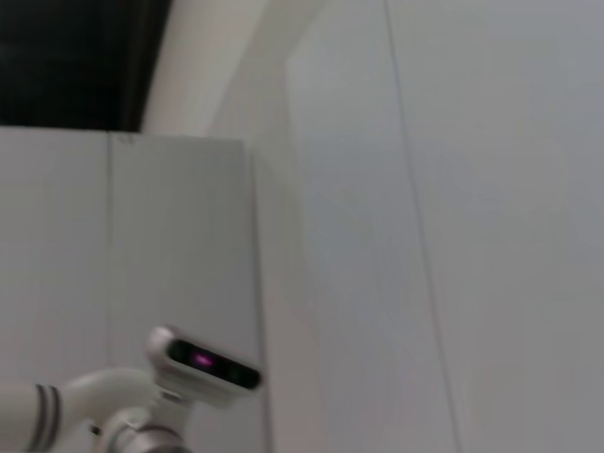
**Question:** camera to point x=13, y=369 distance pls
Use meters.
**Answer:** 1.351

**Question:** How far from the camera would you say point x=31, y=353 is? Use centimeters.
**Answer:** 136.2

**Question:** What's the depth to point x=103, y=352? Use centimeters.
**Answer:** 139.3

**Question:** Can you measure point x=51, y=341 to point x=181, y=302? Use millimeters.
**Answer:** 305

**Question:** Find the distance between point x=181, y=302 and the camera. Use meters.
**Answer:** 1.466

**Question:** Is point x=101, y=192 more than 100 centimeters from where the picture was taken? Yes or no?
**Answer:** Yes

